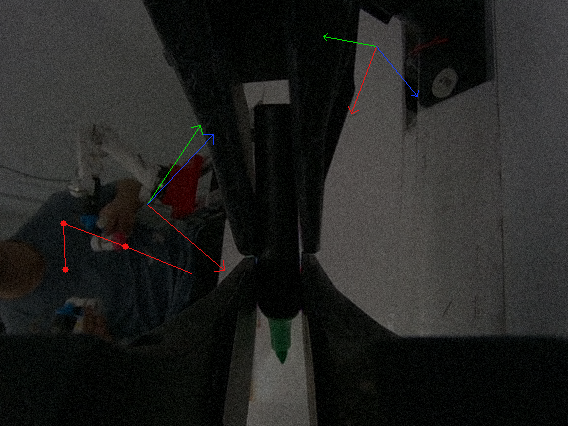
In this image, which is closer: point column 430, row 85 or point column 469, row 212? point column 469, row 212
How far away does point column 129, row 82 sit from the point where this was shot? 1.105 m
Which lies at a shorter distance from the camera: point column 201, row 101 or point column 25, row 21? point column 201, row 101
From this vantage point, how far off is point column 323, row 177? 0.129 m
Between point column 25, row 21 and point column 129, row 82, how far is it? 0.271 m
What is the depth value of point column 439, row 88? 0.380 m
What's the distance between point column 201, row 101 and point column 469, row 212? 0.281 m
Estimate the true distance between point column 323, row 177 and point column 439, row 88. 0.310 m
